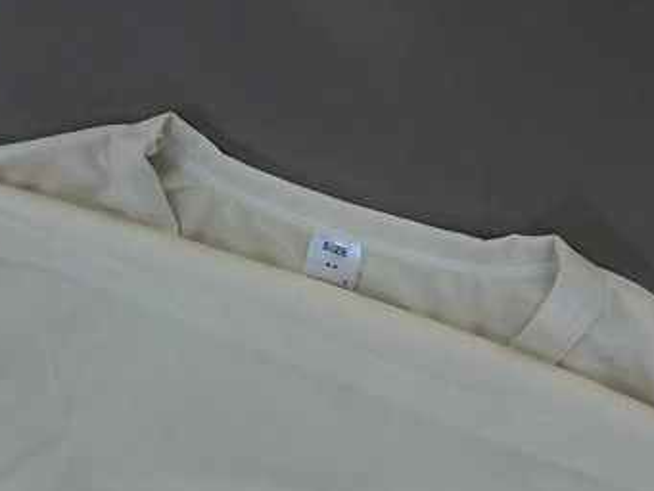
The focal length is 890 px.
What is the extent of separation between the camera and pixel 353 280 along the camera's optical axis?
339mm

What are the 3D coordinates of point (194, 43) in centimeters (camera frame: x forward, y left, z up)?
(32.1, 4.7, 7.2)

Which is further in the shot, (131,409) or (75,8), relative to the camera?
(131,409)

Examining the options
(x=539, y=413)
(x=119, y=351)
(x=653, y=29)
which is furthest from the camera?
(x=119, y=351)

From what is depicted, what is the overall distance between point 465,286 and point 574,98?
81 mm

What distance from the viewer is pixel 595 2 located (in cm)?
27.2

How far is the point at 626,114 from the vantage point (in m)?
0.283

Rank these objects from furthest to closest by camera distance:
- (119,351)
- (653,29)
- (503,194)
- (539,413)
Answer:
(119,351)
(539,413)
(503,194)
(653,29)

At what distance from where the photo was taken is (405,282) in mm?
332

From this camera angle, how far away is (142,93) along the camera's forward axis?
1.100 feet

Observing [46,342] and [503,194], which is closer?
[503,194]

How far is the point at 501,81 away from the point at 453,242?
62 mm

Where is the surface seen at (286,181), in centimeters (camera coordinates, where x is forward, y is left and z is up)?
(33.2, 1.5, 2.4)

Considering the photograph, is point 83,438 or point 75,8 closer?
point 75,8

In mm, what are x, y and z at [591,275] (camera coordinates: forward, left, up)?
(308, -94, -11)

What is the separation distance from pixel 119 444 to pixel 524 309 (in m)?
0.188

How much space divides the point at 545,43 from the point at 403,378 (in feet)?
0.451

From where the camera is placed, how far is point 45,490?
0.408 m

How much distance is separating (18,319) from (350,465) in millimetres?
152

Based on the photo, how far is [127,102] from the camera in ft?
1.113

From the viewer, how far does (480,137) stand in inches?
11.89

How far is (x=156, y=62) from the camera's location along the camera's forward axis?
328 mm

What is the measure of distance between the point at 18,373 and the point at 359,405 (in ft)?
0.501
